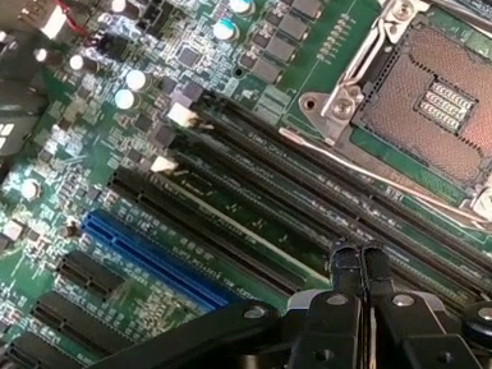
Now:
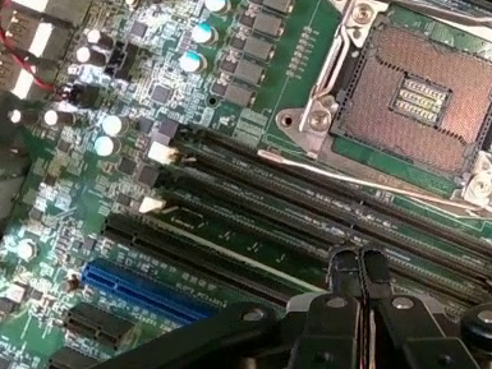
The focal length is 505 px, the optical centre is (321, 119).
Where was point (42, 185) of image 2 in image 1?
[56, 128]
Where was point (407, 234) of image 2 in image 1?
[410, 235]
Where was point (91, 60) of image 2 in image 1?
[125, 12]
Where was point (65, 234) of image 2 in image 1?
[71, 180]
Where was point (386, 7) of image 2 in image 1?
[427, 7]
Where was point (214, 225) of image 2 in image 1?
[221, 195]
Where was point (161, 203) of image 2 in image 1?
[174, 165]
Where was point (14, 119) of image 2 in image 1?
[39, 58]
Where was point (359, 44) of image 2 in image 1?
[394, 39]
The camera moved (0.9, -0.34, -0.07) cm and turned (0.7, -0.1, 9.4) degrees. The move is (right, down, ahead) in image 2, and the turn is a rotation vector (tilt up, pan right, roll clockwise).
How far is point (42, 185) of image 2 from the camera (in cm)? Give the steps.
Match in image 1: (56, 128)
Lens distortion: small
With the camera's turn undone = (56, 128) rotated by (-0.7, 0.1, -9.4) degrees = (62, 177)
Disparity in x = 62 - 42 = 20 px
Pixels from centre = 62 - 321 = -259 px
Depth = (focal length * move right - pixels from centre * move ahead) / disparity = (505 * 0.9 - (-259) * (-0.07)) / 20 = (454.5 - 18.13) / 20 = 436.37 / 20 = 21.8 cm
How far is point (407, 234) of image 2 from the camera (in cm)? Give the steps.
Match in image 1: (410, 235)
Lens distortion: small
With the camera's turn undone = (410, 235) rotated by (-0.7, 0.1, -9.4) degrees = (429, 225)
Disparity in x = 429 - 407 = 22 px
Pixels from centre = 429 - 321 = 108 px
Depth = (focal length * move right - pixels from centre * move ahead) / disparity = (505 * 0.9 - 108 * (-0.07)) / 22 = (454.5 - (-7.56)) / 22 = 462.06 / 22 = 21.0 cm
